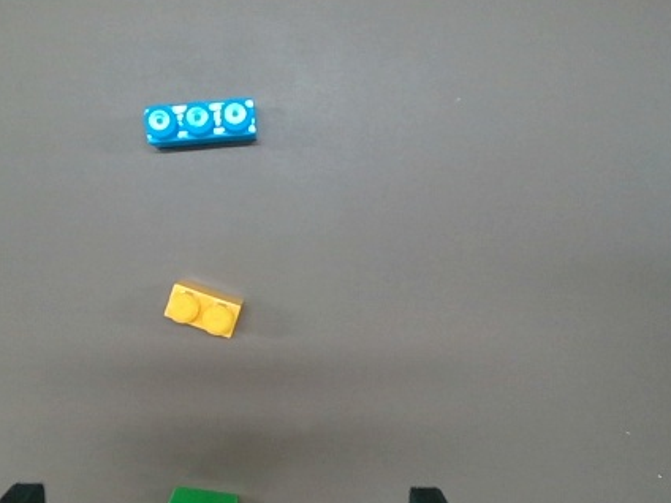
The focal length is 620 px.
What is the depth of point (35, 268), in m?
0.58
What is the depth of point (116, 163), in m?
0.57
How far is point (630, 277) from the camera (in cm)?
57.8
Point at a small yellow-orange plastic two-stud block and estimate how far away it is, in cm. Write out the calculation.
Position in the image: (198, 307)
Edge pixels: (169, 296), (236, 320)
Apparent span = √((236 − 169)² + (320 − 296)²) = 71 px
Real span ≈ 6.2 cm
Distance from the camera = focal length × real span / apparent span = 620 × 6.2 / 71 = 54.1 cm
